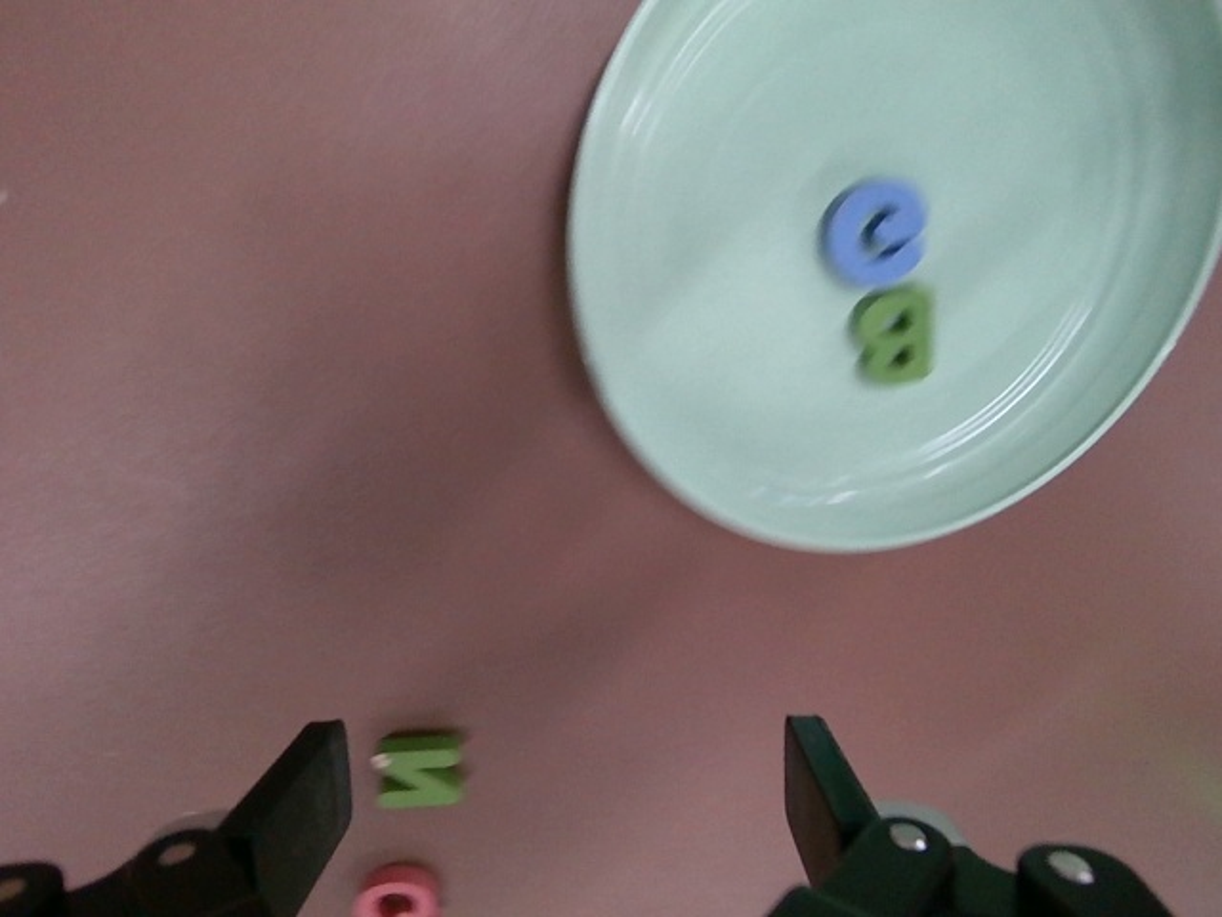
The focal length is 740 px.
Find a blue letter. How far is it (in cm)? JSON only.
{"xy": [875, 230], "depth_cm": 21.7}
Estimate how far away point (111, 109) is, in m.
0.19
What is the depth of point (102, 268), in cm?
20.6
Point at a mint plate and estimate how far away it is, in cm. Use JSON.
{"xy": [764, 383], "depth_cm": 23.9}
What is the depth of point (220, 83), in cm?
19.2
